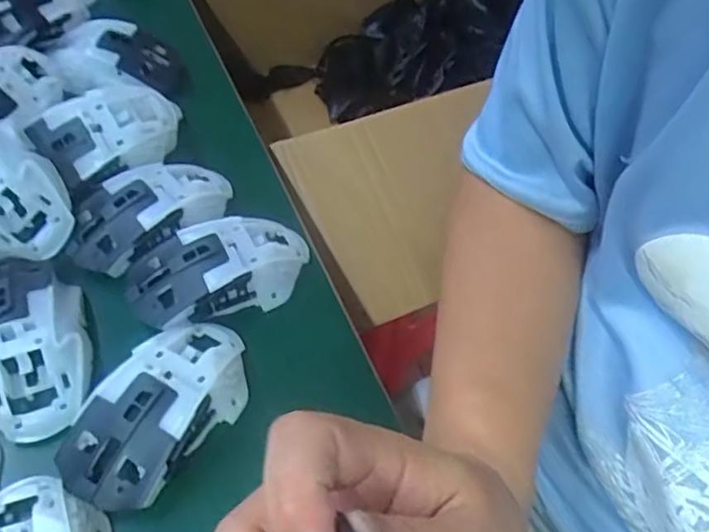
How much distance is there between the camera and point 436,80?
2.702ft

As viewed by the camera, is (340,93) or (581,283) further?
(340,93)

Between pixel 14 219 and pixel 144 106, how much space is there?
0.395 ft

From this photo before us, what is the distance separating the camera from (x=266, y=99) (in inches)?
33.74

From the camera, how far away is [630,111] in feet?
0.922

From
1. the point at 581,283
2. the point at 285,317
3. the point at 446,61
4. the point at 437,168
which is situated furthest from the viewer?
the point at 446,61

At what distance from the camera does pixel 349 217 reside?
60.2 centimetres

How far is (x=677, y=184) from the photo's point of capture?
25.3cm

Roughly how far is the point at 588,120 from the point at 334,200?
1.018 ft

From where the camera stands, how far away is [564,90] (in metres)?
0.309

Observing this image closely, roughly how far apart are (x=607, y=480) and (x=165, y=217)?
1.002 feet

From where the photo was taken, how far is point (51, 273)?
40.1cm

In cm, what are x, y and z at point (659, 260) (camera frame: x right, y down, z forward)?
(13.5, -0.3, 27.7)

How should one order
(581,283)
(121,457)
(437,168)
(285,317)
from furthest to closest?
(437,168)
(285,317)
(581,283)
(121,457)

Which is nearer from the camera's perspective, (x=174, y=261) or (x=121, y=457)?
(x=121, y=457)

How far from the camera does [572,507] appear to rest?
379 mm

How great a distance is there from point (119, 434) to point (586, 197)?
0.891 feet

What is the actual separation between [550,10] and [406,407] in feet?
1.033

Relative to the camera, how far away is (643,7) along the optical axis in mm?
247

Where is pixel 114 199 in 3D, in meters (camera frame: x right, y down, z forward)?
(-0.156, -0.043, 0.411)

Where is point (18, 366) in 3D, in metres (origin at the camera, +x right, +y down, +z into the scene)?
(-0.182, 0.054, 0.346)

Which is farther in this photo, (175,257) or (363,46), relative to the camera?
(363,46)

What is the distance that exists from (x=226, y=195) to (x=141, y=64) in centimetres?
15.4
